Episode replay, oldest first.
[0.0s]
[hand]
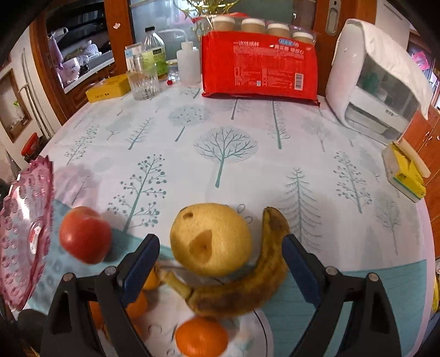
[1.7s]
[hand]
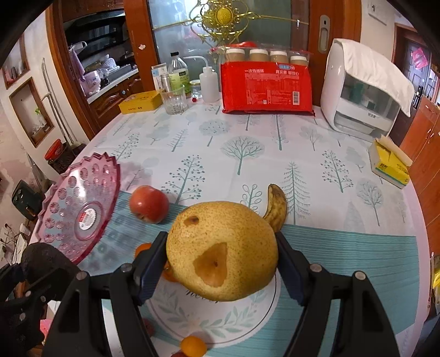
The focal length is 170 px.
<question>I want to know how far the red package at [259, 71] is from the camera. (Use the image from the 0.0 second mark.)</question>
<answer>Roughly 28.8 centimeters.</answer>
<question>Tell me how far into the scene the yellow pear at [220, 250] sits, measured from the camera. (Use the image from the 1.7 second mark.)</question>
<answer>Roughly 8.3 centimeters.</answer>
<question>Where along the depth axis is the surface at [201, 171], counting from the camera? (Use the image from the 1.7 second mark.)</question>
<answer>Roughly 33.9 centimeters.</answer>
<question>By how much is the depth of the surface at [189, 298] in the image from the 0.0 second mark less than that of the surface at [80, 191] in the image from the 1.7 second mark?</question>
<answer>17.9 centimeters.</answer>
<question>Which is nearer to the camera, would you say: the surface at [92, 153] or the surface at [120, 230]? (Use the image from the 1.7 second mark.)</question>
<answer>The surface at [120, 230].</answer>
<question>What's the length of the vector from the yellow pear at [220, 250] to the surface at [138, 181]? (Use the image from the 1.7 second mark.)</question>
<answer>Roughly 31.3 centimeters.</answer>
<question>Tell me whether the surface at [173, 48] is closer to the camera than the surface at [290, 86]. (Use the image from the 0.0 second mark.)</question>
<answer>No.</answer>
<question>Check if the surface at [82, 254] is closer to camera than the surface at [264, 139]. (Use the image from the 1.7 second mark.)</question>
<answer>Yes.</answer>
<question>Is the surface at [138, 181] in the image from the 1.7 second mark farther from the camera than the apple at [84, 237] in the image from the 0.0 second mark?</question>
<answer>Yes.</answer>
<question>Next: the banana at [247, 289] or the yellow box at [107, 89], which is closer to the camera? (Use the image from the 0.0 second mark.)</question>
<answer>The banana.</answer>
